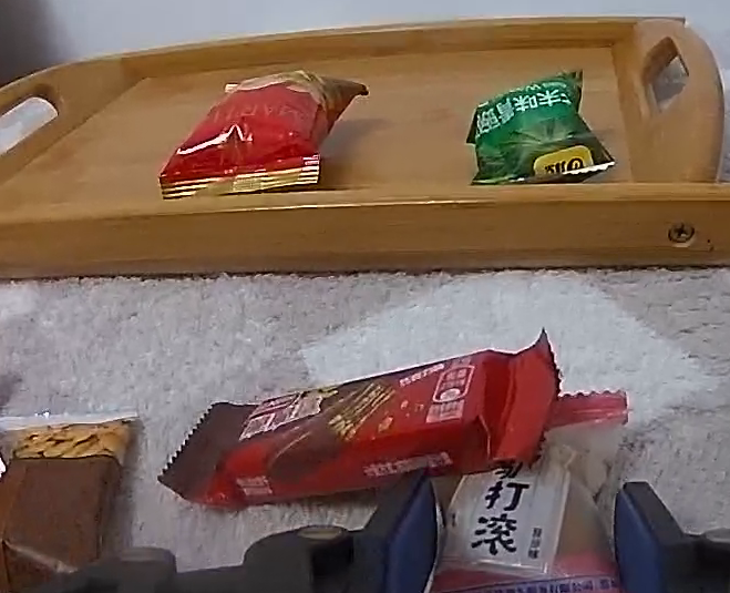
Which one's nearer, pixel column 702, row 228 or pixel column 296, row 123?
Pixel column 702, row 228
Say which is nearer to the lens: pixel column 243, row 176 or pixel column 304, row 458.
Pixel column 304, row 458
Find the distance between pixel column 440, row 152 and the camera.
33.2 cm
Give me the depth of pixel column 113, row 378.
24.8 cm
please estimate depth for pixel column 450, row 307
25.0 cm
